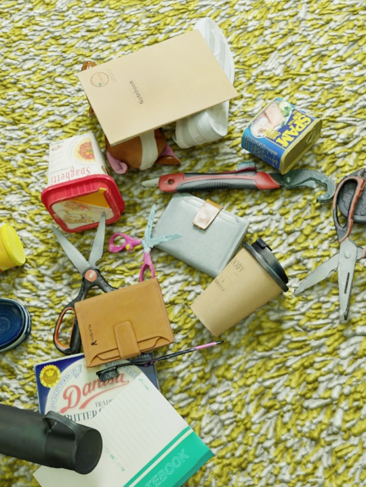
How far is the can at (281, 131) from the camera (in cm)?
96.3
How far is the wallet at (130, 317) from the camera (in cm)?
90.3
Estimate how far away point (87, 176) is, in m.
0.930
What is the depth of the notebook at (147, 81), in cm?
94.5
